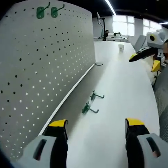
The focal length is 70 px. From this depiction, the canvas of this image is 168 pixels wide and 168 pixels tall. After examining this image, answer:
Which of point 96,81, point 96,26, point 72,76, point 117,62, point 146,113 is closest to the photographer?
point 146,113

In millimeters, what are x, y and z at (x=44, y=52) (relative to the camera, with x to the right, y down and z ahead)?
(-111, -84, 168)

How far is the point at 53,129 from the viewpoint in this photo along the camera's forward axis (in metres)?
0.075

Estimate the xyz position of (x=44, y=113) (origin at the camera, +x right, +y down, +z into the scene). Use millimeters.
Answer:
(-128, 91, 197)

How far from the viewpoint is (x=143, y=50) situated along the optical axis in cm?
20.0

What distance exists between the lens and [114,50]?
0.740 metres

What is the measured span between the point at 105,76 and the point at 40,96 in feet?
0.979

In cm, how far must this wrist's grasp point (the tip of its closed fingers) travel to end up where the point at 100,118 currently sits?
9.5

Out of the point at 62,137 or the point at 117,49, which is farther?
the point at 117,49

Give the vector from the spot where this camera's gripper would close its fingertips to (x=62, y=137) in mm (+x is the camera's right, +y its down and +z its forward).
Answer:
(-45, 6, -56)

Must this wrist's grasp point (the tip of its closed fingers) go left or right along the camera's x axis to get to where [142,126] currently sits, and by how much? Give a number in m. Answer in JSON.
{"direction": "right", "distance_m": 0.051}

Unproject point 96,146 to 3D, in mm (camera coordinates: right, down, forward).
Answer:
(23, 157, 133)

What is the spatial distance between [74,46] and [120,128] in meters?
0.331

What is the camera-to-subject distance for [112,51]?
70.5cm

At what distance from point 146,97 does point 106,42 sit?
1.596 meters

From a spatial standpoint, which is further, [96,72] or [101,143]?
[96,72]

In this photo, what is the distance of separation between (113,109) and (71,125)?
14.0cm

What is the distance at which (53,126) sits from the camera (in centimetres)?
8.1

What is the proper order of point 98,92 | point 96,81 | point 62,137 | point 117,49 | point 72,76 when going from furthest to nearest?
1. point 117,49
2. point 96,81
3. point 72,76
4. point 98,92
5. point 62,137

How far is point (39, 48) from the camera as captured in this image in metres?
0.149

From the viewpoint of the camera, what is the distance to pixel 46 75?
0.634ft

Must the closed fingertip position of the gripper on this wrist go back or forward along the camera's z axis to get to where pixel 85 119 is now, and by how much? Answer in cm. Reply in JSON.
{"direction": "forward", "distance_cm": 8.2}

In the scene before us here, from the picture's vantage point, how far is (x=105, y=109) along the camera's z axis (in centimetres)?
22.0

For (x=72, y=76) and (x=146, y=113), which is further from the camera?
(x=72, y=76)

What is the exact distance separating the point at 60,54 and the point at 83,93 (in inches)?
6.72

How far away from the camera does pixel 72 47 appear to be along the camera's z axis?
0.263 m

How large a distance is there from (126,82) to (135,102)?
12.1 centimetres
